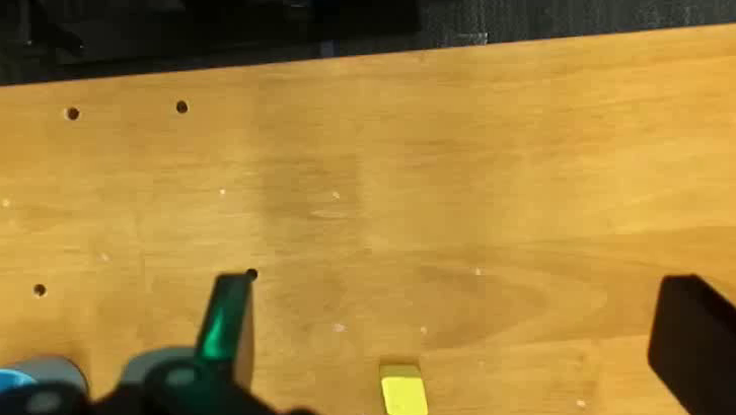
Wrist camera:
**Question:** Need the closer of point [638, 395] and point [320, 28] to the camera.
**Answer:** point [638, 395]

**Question:** I want to know how far point [124, 268] is from the camera. Use centimeters.
**Answer:** about 54.4 centimeters

**Question:** In this image, is point [473, 338] over 100 centimeters away from the camera? Answer yes or no.
**Answer:** no

**Question:** distance camera point [432, 114]
Use centimeters.
**Answer:** about 54.7 centimeters

**Question:** Distance of point [638, 395] relative to point [320, 28] in centimeters?
**Answer:** about 89.8 centimeters

**Question:** In this picture, how far from the camera is point [665, 110] in centimeters?
**Answer:** about 55.1 centimeters

